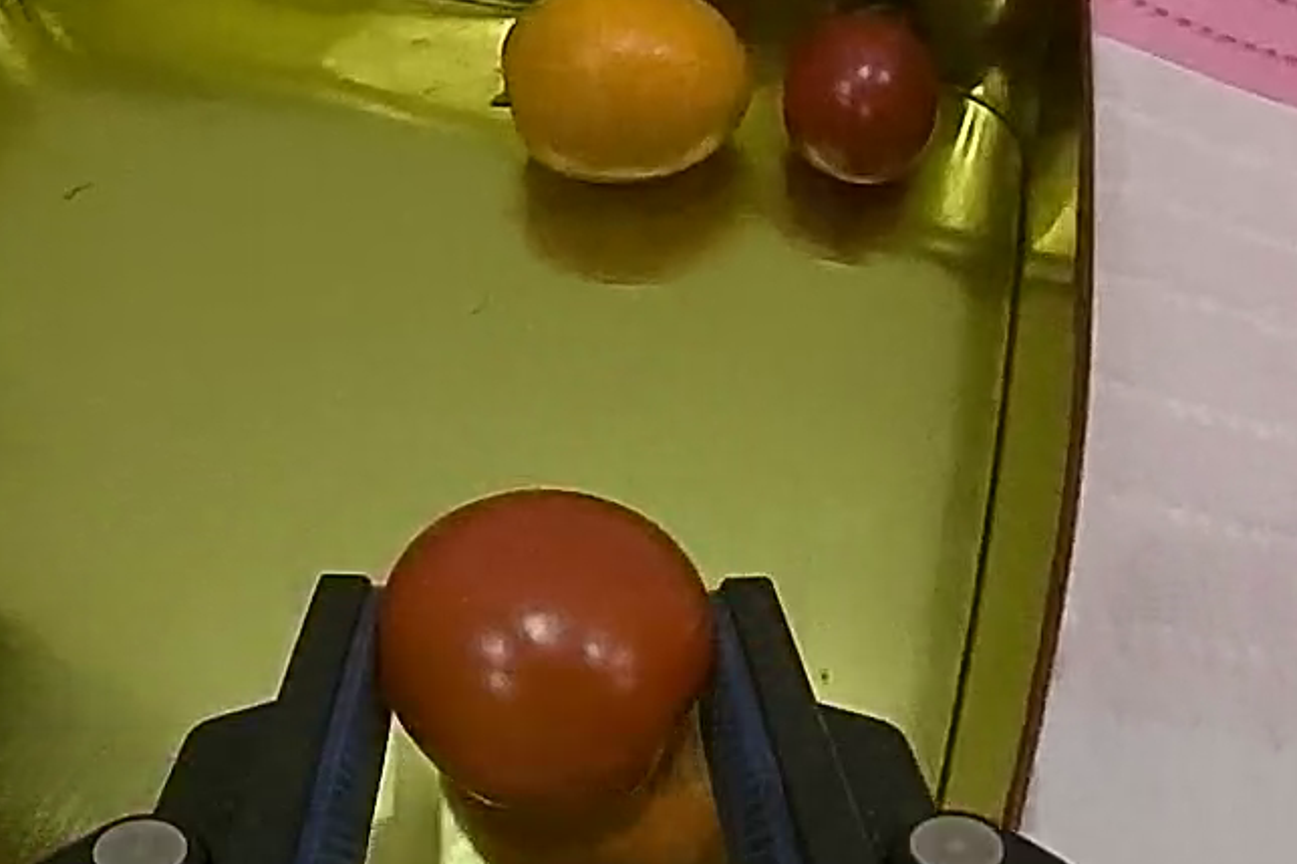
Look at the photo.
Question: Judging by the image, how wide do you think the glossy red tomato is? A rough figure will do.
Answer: approximately 3cm

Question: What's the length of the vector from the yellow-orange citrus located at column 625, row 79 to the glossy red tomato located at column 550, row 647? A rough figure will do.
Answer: approximately 11cm

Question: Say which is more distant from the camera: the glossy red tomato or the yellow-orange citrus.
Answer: the yellow-orange citrus

